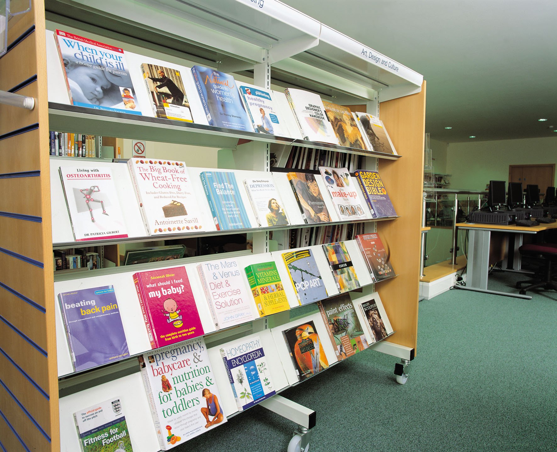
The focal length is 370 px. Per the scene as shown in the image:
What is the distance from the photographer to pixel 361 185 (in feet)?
7.77

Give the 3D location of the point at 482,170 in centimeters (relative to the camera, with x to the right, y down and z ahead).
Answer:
(658, -178, 1191)

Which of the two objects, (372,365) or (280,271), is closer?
(280,271)

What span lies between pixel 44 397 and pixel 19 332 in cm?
24

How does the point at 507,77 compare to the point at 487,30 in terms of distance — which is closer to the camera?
the point at 487,30

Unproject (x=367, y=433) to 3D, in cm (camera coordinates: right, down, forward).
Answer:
(44, 102, 182)

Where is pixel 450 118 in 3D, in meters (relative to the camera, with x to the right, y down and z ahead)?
(3.94, -2.46, 8.45)

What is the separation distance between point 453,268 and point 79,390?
469cm

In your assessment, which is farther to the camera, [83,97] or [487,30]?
[487,30]

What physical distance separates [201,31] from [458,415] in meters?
2.32

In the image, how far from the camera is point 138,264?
1471mm

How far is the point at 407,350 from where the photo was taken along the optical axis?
241cm

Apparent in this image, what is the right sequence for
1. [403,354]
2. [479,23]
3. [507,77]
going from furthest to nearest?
[507,77] > [479,23] > [403,354]

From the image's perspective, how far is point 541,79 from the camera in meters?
5.69

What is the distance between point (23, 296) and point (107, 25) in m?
1.13

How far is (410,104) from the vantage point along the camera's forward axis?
246 centimetres

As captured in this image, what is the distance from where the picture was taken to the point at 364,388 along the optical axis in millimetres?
2303

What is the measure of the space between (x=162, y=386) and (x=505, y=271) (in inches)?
229

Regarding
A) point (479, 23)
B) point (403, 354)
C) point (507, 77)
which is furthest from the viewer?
point (507, 77)

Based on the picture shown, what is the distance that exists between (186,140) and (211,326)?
84cm

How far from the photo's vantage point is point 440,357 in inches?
107

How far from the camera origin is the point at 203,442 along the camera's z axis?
175 cm

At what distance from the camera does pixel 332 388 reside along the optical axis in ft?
7.47
